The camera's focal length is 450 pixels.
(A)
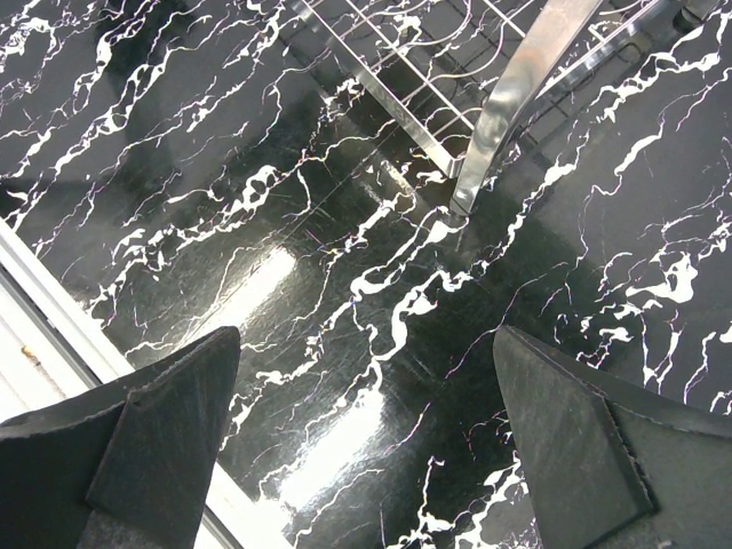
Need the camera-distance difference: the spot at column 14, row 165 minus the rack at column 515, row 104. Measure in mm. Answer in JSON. {"result_mm": 200}
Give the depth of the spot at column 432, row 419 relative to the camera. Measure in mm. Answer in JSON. {"result_mm": 341}
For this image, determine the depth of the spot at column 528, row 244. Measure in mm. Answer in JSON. {"result_mm": 359}
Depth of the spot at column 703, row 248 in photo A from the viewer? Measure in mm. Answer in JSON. {"result_mm": 346}
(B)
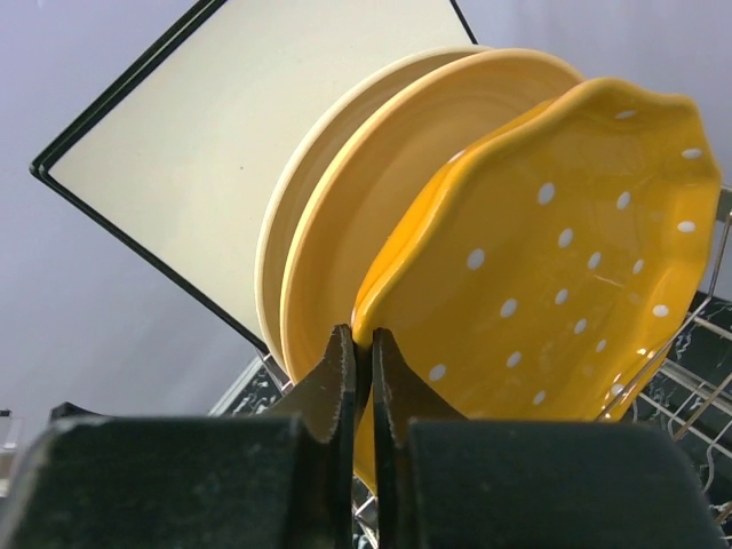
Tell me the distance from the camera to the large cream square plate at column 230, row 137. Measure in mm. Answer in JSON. {"result_mm": 222}
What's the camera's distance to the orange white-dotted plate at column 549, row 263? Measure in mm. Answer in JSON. {"result_mm": 177}
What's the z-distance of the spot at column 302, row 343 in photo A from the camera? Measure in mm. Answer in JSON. {"result_mm": 361}
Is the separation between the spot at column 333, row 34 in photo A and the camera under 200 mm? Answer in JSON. {"result": false}
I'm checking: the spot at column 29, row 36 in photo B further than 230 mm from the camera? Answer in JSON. {"result": true}
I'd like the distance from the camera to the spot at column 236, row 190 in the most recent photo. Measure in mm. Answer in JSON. {"result_mm": 231}
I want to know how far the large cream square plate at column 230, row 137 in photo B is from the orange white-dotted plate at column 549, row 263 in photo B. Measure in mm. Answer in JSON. {"result_mm": 161}
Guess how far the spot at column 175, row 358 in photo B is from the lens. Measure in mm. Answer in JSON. {"result_mm": 840}
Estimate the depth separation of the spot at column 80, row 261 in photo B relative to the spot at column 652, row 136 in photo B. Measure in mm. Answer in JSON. {"result_mm": 516}
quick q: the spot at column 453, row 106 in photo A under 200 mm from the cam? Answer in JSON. {"result": false}
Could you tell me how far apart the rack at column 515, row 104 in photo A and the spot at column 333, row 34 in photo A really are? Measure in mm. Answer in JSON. {"result_mm": 248}
